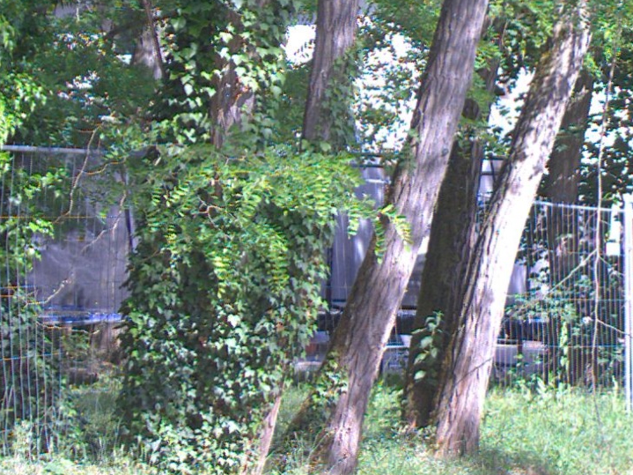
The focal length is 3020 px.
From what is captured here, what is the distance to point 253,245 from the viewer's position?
15350 mm

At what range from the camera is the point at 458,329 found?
63.6 ft

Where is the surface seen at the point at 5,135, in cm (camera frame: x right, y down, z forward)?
(-142, -46, 1375)

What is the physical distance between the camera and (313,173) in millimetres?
14544

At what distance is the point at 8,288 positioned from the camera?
16.1m

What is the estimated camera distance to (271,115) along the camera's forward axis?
15.4m

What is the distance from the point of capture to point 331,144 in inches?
611

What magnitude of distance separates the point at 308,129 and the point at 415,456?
2.48 m

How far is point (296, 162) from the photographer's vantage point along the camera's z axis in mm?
14398

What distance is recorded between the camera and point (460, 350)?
1940 centimetres

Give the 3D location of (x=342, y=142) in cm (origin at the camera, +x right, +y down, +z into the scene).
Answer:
(13, -48, 1547)

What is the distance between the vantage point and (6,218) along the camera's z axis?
52.6 ft

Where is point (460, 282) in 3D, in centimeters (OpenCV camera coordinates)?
(94, 29, 1965)

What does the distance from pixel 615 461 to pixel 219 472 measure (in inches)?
208
